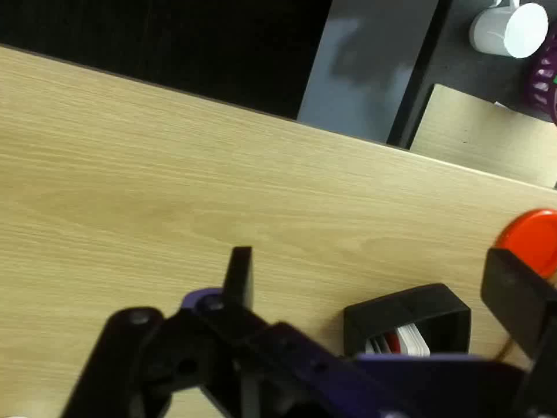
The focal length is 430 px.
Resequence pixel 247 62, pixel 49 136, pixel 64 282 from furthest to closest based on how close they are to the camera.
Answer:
pixel 247 62
pixel 64 282
pixel 49 136

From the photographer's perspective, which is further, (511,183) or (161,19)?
(161,19)

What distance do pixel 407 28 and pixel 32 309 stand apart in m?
0.655

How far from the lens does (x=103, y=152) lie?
1.471 feet

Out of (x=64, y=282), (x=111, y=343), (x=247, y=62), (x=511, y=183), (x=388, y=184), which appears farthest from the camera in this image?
(x=247, y=62)

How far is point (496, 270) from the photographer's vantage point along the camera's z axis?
150mm

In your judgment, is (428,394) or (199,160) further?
(199,160)

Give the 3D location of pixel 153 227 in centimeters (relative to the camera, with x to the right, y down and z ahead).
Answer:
(-14.3, 2.2, 49.3)

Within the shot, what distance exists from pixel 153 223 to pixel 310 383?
438 mm

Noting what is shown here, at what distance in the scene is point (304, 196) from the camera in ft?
1.728

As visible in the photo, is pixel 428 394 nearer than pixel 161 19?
Yes

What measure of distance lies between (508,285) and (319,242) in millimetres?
418

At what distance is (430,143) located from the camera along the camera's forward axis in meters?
0.744

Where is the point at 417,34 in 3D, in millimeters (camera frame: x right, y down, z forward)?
(224, -281, 681)

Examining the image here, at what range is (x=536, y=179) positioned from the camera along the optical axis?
834 mm

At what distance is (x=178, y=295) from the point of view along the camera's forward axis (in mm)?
535

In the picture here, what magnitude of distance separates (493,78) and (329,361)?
78.5 cm

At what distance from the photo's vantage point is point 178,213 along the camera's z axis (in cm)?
49.4

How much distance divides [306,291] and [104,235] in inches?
10.54

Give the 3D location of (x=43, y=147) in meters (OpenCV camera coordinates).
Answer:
(-0.234, -0.061, 0.432)

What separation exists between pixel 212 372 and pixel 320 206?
1.410ft

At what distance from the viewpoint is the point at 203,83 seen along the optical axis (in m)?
1.229

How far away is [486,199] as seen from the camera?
0.604m
